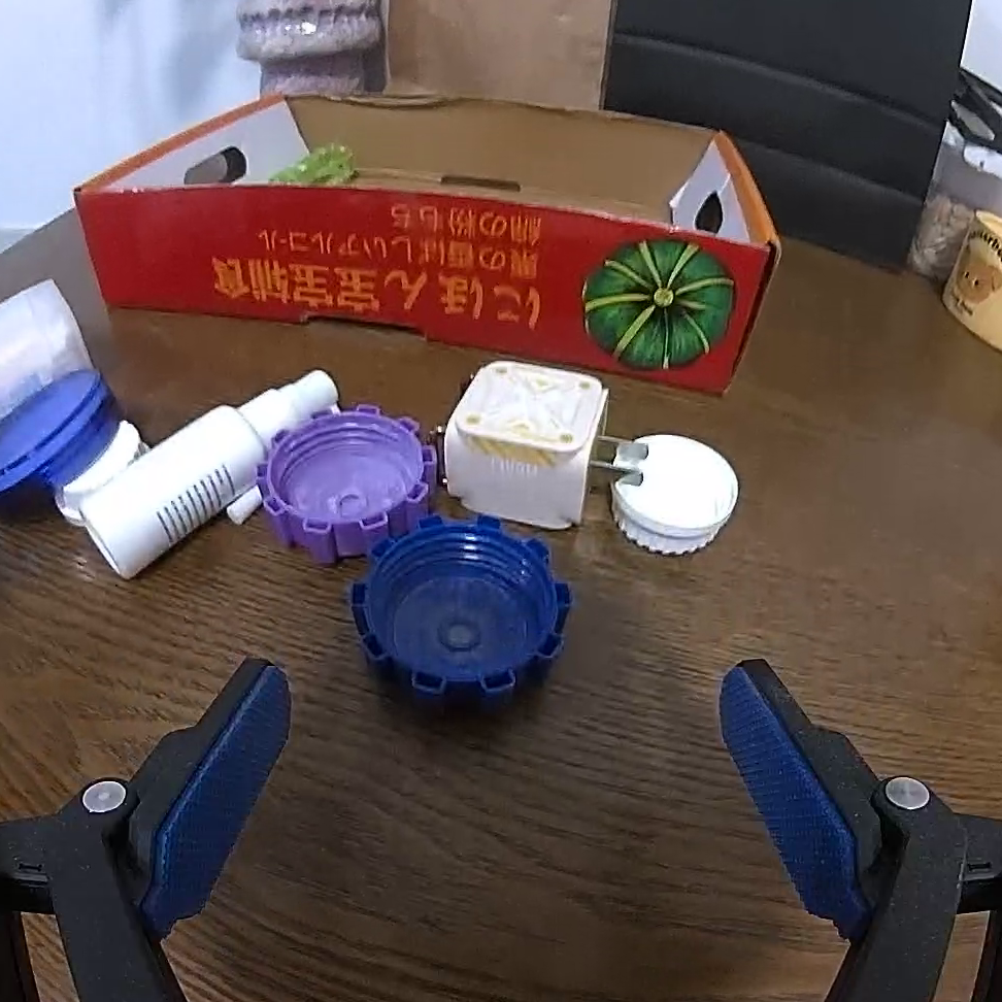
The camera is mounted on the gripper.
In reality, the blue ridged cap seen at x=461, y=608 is 5.2 cm wide.
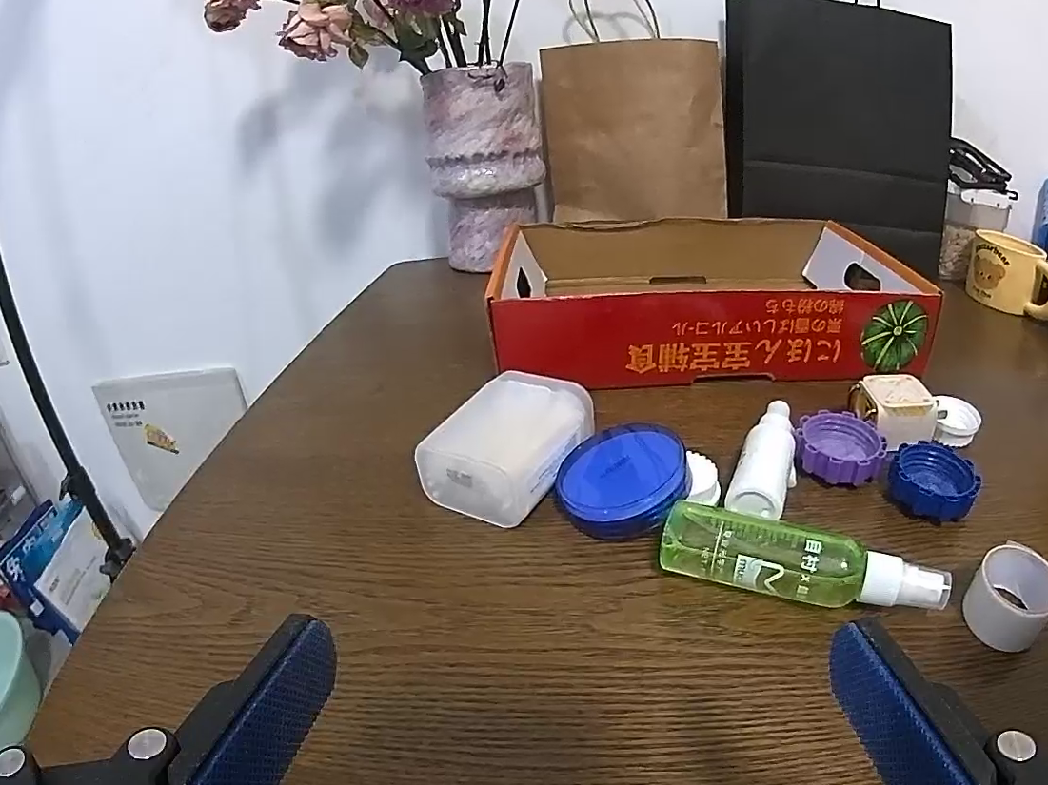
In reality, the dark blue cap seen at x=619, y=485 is 6.5 cm wide.
